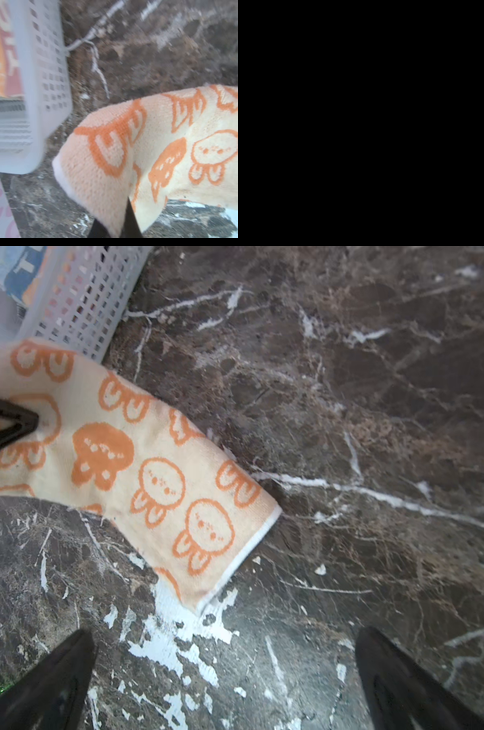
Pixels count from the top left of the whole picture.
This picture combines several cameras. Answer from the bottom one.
**Question:** In end-effector terms, how much left/right and up/down until the tool tip points at the white perforated basket at (85, 300)? (in mm) Roughly is fine.
**Answer:** The sideways and vertical offset from the gripper's axis to the white perforated basket at (85, 300) is 138 mm to the left and 124 mm up.

**Question:** Distance the end effector must still advance to draw level with the white perforated basket at (85, 300)? (in mm) Roughly is fine.
**Answer:** The gripper's remaining advance to be level with the white perforated basket at (85, 300) is 271 mm.

